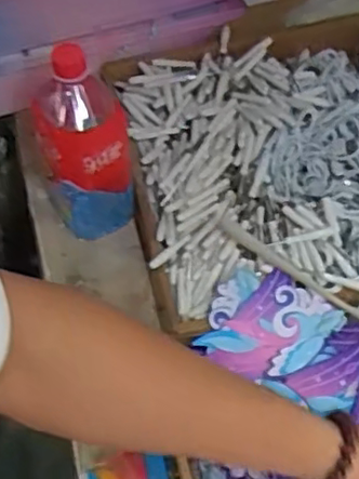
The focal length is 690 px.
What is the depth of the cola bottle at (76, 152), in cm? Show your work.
Edges: (60, 43), (108, 234)
Physical size ≈ 19.6 cm
Apparent size = √((108 − 60)² + (234 − 43)²) = 197 px
Depth = focal length × physical size / apparent size = 690 × 19.6 / 197 = 68.6 cm
